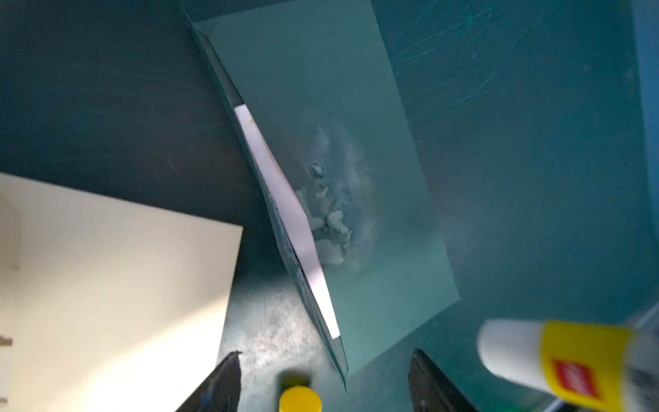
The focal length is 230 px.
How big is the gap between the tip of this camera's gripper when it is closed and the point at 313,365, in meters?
0.076

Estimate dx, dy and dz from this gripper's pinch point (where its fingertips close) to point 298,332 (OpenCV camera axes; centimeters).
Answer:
(-1.8, 1.9, 5.7)

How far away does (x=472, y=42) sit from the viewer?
0.578 ft

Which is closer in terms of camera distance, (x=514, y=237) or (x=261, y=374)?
(x=261, y=374)

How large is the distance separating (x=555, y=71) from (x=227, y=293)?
1.046 feet

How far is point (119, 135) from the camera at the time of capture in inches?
4.52

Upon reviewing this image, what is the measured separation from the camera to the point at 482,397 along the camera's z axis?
0.211 meters

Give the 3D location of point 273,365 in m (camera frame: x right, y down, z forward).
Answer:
(-0.034, 0.088, 0.149)

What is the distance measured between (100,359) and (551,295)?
0.362 m

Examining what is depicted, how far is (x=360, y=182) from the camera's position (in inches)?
6.15

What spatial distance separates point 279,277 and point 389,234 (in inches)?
3.20

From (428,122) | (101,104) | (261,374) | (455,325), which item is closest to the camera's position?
(101,104)

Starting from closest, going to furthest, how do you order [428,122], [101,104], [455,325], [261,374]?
[101,104] → [261,374] → [428,122] → [455,325]

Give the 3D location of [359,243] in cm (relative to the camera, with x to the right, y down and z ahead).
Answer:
(2.3, 1.6, 16.0)

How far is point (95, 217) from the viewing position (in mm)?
113

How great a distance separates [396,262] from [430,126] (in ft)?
0.319

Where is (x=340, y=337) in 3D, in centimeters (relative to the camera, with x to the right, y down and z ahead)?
(1.0, 7.7, 16.1)

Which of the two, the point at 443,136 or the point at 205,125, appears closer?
the point at 205,125

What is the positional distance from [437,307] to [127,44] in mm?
248

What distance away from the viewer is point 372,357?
0.170m

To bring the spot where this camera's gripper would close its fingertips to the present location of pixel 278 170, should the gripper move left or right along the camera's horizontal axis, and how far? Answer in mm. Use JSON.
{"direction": "left", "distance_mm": 29}

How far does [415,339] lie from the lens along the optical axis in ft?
0.594

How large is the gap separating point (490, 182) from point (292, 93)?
6.82 inches

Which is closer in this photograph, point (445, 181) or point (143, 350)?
point (143, 350)

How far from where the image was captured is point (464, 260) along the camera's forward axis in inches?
7.54

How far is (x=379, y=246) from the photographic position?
0.541 ft

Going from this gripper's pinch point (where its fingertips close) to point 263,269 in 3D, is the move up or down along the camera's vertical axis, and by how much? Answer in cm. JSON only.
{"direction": "up", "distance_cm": 2.2}
